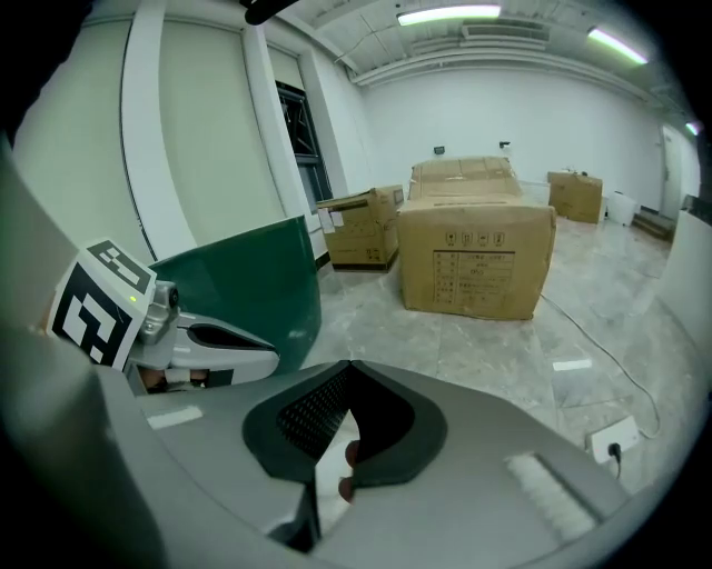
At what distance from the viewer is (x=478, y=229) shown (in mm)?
438

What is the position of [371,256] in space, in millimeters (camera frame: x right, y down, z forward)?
(101, -154, 1090)

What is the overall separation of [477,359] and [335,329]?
0.581 m

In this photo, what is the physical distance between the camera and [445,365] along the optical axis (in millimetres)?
479

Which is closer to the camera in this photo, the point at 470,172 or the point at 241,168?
the point at 470,172

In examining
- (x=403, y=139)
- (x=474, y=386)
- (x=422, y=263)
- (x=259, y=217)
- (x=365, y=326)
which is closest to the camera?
(x=474, y=386)

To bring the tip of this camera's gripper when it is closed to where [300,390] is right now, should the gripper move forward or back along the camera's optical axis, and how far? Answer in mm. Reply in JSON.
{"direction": "back", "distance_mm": 37}

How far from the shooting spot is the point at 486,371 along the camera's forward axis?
0.408 m

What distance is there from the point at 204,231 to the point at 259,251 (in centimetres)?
75.8

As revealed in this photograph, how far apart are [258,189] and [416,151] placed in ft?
7.847

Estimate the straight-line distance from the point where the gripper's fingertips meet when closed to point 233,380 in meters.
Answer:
0.105

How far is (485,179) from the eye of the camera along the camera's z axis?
1.970 ft

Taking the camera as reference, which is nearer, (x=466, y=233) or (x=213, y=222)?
(x=466, y=233)

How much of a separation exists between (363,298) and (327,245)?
52.4 centimetres

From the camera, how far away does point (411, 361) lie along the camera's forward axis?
0.527 m

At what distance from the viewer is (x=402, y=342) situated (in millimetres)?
605

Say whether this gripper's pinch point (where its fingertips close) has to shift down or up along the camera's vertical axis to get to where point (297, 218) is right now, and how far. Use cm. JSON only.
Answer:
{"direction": "up", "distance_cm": 26.0}

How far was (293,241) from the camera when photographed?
0.518m

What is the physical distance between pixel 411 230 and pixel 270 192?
1121 mm

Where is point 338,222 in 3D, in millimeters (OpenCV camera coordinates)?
(-109, -368, 1054)

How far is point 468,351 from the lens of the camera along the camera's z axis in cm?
48.9

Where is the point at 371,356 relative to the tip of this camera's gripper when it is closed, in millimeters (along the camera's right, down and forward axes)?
(64, 229, 479)

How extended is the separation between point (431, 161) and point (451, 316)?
0.799 meters

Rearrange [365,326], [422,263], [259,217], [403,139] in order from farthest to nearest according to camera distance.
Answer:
[403,139], [259,217], [365,326], [422,263]

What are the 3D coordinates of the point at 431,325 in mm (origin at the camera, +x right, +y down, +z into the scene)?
(307, 186, 640)

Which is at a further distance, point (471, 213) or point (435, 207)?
point (435, 207)

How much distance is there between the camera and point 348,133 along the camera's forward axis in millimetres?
1648
